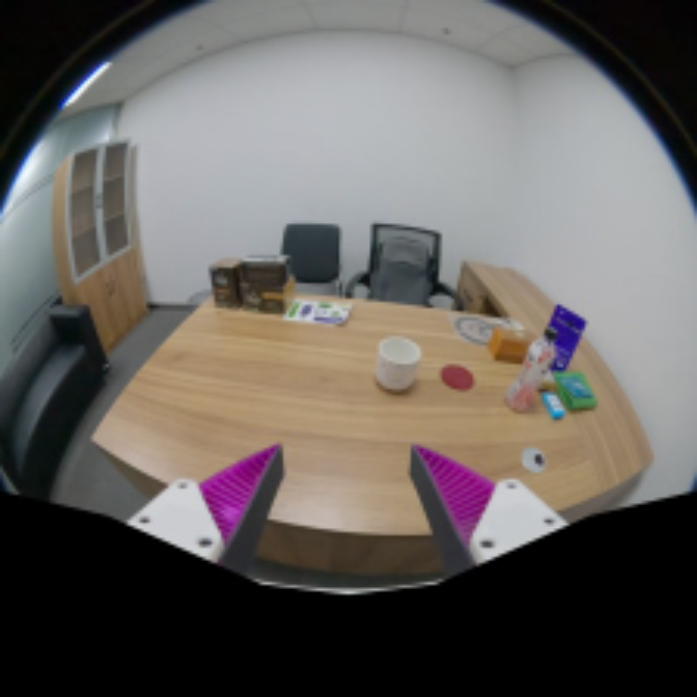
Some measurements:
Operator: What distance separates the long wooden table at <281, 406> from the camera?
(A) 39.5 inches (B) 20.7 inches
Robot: (B)
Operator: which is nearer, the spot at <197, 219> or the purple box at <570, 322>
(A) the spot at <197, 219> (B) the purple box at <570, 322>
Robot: (B)
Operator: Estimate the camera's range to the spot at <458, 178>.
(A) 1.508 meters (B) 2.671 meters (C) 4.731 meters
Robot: (A)
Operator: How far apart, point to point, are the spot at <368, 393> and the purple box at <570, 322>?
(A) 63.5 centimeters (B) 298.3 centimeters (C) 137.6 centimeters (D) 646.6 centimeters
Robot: (A)
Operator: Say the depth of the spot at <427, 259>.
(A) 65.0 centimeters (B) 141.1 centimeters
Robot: (B)
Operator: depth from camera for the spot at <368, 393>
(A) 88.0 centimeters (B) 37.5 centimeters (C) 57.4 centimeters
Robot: (C)
